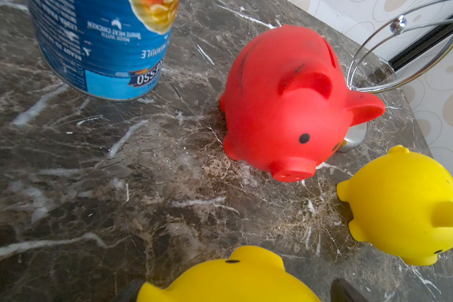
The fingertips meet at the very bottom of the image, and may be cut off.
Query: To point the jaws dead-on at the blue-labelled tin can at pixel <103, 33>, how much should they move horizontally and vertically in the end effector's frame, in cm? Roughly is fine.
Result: It's 7cm left and 10cm up in the gripper's frame.
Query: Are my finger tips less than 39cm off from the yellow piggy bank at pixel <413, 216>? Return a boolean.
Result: true
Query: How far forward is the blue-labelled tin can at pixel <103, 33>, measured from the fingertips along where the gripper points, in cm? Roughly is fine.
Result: 7cm.
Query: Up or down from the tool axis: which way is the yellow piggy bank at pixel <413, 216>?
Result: In the gripper's own frame, pointing straight at the yellow piggy bank at pixel <413, 216> requires the gripper to move down.
